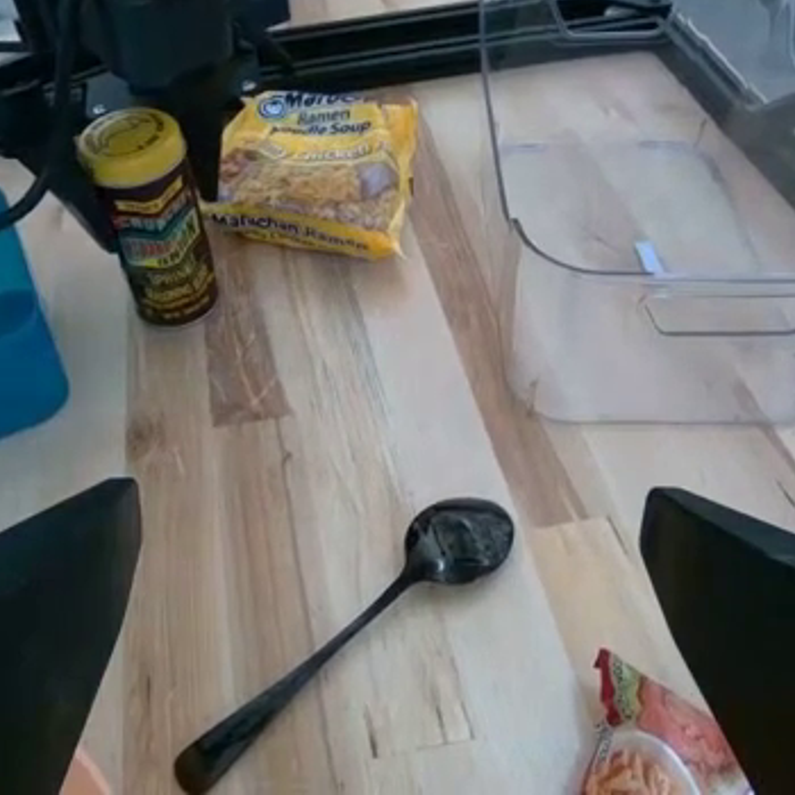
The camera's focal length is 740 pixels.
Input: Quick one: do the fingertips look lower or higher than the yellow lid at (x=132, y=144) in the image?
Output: Lower.
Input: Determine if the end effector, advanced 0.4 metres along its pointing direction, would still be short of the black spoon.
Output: Nope.
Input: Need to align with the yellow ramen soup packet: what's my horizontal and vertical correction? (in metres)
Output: 0.017 metres left, 0.036 metres up.
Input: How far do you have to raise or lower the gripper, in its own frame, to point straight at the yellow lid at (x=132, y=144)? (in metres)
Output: 0.043 metres up.
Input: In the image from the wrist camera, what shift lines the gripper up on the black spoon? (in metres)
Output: 0.046 metres right, 0.112 metres down.
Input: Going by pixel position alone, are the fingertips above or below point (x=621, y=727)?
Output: Above.
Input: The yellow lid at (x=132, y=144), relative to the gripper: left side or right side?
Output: Left.
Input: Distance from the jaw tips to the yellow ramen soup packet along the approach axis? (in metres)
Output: 0.369 metres.
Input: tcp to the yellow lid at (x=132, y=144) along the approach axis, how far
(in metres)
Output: 0.260 metres.
